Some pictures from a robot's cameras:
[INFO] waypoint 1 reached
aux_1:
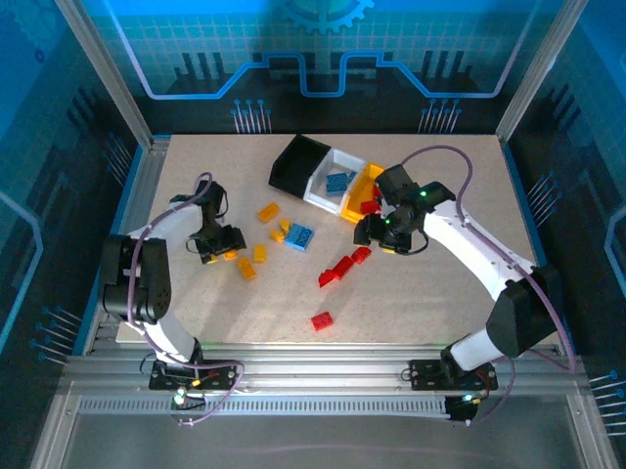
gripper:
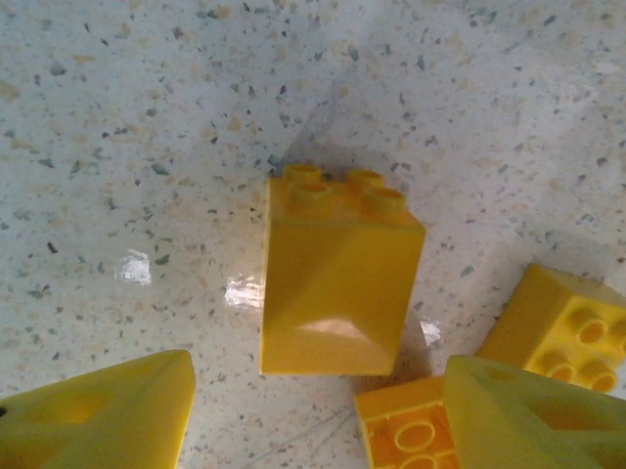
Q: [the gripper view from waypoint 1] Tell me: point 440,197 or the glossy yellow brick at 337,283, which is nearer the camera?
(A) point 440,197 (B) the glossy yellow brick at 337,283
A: (B)
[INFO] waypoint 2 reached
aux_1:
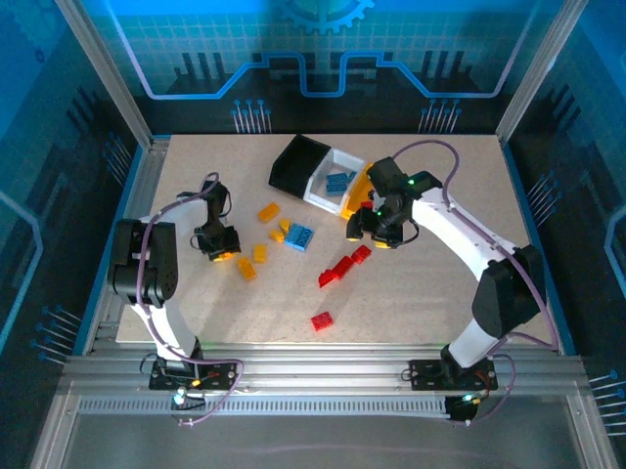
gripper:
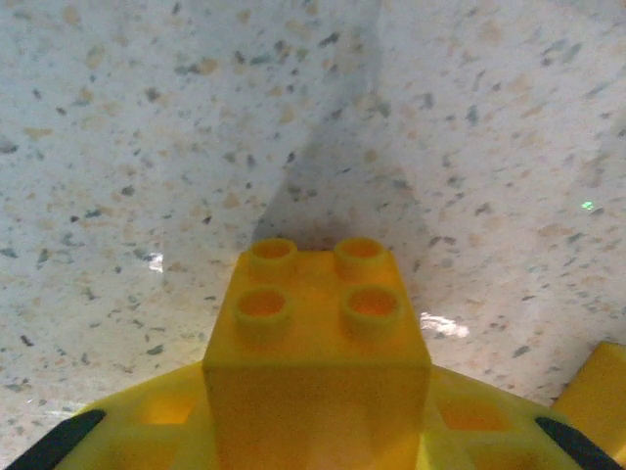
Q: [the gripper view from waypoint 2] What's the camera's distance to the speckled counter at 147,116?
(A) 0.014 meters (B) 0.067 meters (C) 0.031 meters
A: (B)
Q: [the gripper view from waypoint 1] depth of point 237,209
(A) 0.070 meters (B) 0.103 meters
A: (B)
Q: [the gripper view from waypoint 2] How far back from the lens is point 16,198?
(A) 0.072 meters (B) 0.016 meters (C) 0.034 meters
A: (A)
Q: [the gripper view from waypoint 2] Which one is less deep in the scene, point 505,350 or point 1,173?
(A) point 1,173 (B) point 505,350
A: (A)
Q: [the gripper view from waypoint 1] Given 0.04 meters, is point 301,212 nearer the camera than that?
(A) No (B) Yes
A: (A)
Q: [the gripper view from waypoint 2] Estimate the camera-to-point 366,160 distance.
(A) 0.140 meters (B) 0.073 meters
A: (B)
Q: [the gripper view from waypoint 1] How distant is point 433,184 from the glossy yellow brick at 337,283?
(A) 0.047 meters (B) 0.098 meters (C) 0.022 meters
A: (A)
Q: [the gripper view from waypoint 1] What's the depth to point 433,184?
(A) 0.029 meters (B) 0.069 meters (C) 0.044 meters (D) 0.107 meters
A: (D)
